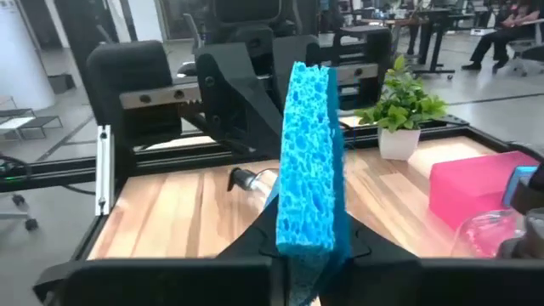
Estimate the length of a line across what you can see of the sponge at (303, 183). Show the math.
Actual size ≈ 1.4 cm
Opposite edges: (280, 185), (343, 181)
Size in pixels = √((343 − 280)² + (185 − 181)²) = 63 px
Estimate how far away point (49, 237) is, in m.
1.588
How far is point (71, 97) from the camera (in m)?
3.937
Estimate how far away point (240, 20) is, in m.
0.193
